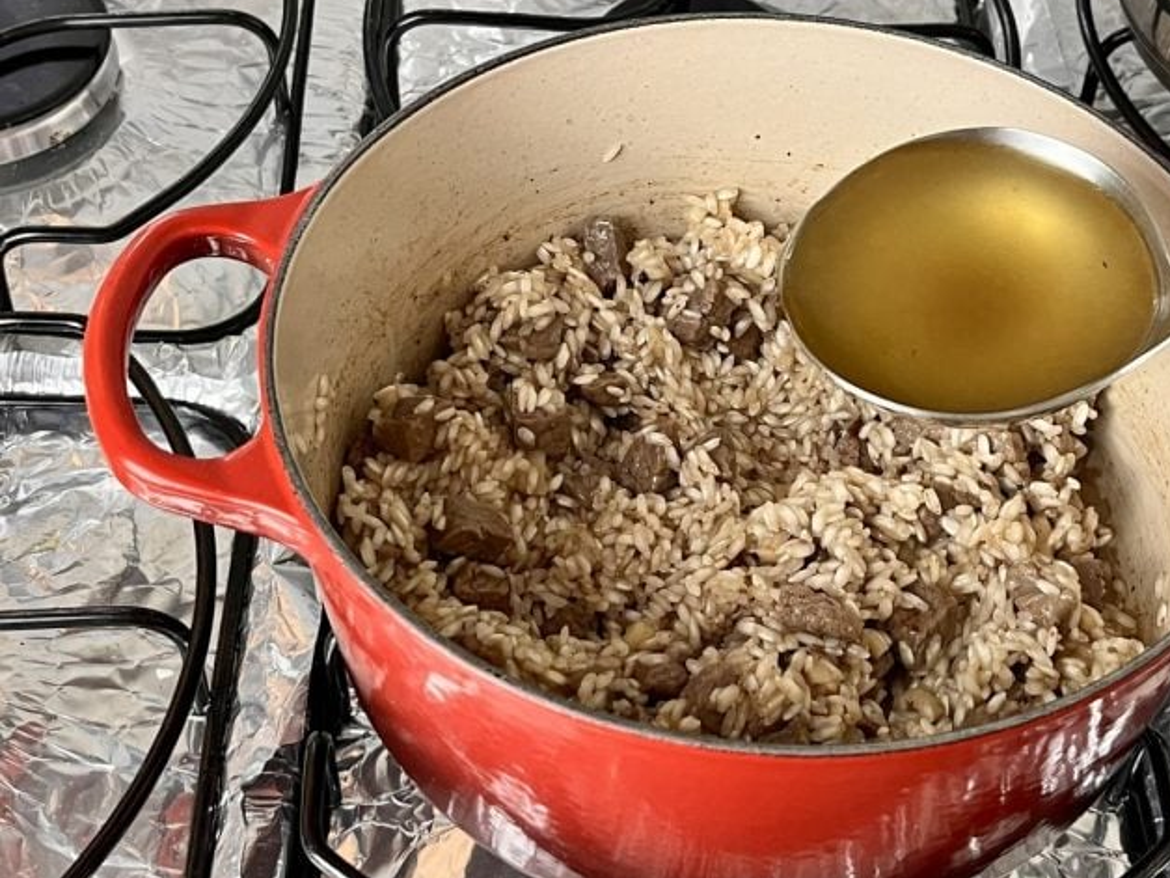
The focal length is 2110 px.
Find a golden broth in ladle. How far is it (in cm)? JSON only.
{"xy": [969, 280], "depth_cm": 52.9}
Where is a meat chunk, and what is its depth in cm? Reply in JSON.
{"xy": [815, 614], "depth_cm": 49.8}
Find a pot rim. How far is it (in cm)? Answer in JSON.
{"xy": [721, 742], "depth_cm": 40.9}
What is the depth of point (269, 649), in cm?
51.9
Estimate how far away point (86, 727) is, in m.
0.515
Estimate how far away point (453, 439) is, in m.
0.531
